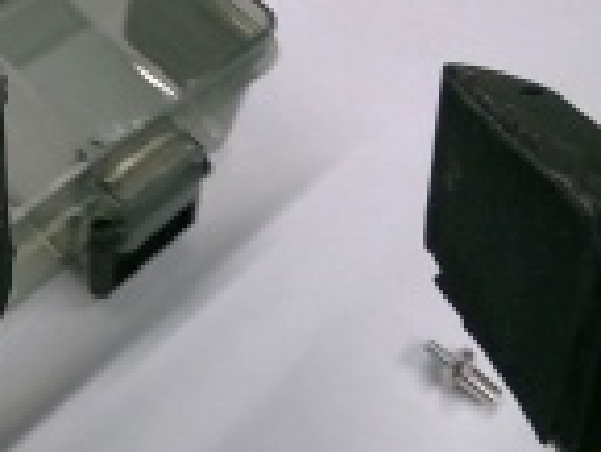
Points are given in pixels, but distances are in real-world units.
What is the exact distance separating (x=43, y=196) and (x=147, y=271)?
48mm

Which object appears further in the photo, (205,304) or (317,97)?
(317,97)

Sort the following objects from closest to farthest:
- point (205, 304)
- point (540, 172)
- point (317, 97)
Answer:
point (540, 172) < point (205, 304) < point (317, 97)

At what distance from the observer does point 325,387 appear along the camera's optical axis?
7.28 inches

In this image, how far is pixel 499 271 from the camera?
0.325 feet

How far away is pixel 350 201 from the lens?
0.209 metres

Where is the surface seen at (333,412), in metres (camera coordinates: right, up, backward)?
(0.006, -0.036, -0.183)

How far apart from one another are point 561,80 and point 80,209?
147 millimetres

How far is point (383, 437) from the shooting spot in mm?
183

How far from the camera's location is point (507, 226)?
0.315ft

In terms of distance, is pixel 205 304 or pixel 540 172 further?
pixel 205 304

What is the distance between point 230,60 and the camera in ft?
0.538

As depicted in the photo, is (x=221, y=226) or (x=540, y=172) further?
(x=221, y=226)

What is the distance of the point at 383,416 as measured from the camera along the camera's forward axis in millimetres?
186

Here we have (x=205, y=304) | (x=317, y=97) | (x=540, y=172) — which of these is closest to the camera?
(x=540, y=172)

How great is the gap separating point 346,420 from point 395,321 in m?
0.025

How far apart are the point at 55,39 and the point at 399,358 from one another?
0.106m

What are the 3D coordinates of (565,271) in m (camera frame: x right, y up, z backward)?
(0.023, -0.004, -0.086)

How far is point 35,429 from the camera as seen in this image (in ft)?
0.537

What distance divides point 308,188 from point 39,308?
0.067 m

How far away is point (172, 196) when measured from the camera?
0.166 m

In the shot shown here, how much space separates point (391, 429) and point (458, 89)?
9.8cm

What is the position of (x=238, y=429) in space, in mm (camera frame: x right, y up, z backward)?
(-12, -38, -175)
